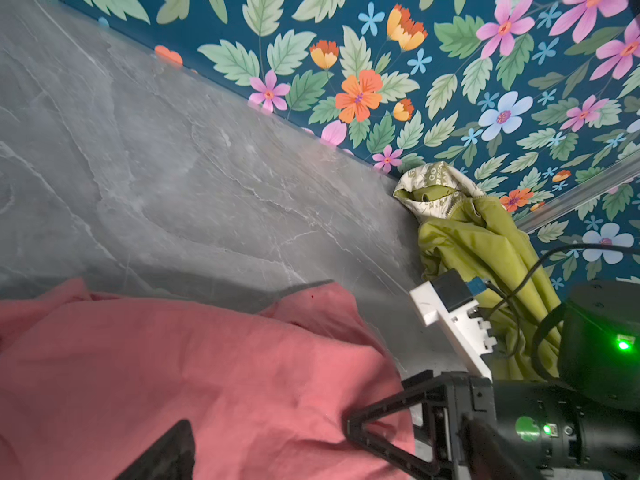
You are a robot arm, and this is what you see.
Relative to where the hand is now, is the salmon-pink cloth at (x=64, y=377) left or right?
The salmon-pink cloth at (x=64, y=377)? left.

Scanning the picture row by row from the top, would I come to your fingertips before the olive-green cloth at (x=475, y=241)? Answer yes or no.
No.

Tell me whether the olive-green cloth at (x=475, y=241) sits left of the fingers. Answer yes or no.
No

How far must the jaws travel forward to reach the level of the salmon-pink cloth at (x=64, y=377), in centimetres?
4.9 cm forward.

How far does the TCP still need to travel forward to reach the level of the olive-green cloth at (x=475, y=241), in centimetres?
Looks like 33.3 cm.

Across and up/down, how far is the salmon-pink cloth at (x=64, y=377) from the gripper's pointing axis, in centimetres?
Move the gripper 13.3 cm left and 2.4 cm down.

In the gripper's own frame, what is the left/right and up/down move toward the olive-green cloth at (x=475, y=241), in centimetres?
The alignment correction needed for the olive-green cloth at (x=475, y=241) in the tool frame is 21.0 cm right and 7.1 cm down.

